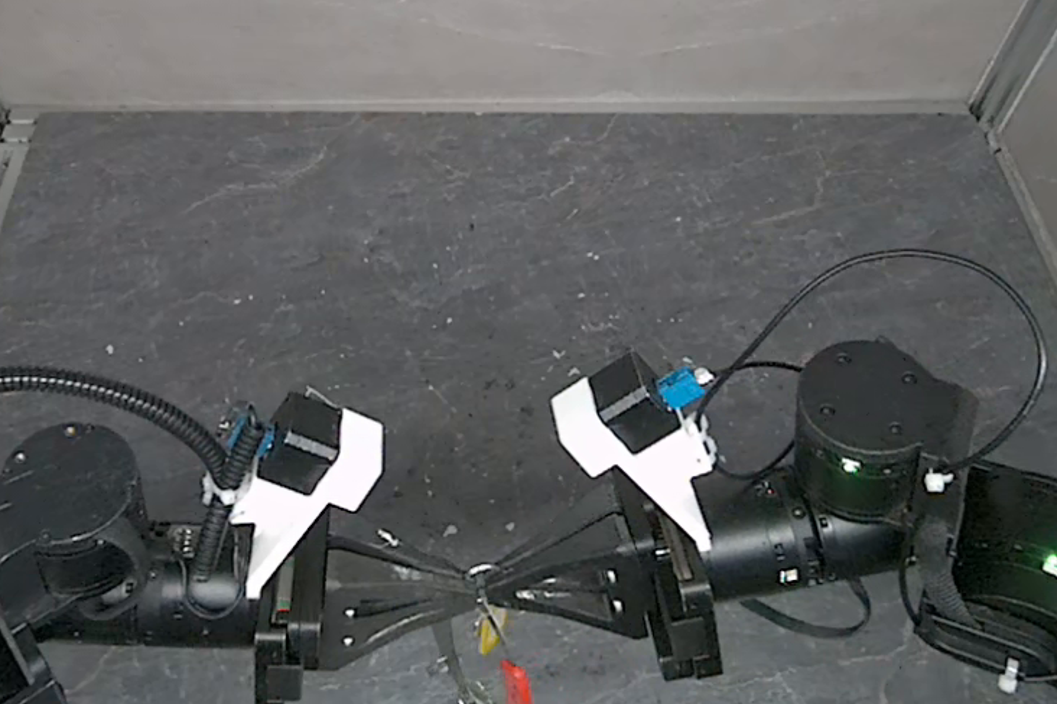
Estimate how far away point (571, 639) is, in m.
0.848
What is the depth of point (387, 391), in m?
0.999
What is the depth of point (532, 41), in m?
1.193
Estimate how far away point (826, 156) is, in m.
1.193
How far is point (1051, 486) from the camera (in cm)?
46.9
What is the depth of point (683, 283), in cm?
108.2
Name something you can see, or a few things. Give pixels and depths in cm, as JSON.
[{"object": "left black corrugated cable", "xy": [166, 426], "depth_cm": 43.0}]
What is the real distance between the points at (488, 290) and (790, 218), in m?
0.343
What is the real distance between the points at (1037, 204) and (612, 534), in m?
0.953
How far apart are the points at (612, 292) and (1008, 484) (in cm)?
60.2
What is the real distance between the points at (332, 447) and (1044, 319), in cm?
90.1
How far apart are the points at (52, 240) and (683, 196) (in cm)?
68.1
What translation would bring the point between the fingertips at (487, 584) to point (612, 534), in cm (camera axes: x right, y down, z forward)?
5.7, -3.4, -3.0
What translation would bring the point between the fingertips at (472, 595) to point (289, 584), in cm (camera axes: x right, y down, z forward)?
-8.3, -2.1, -4.4
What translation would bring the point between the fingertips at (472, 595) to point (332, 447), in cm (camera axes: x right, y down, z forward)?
-6.1, -8.9, -7.2
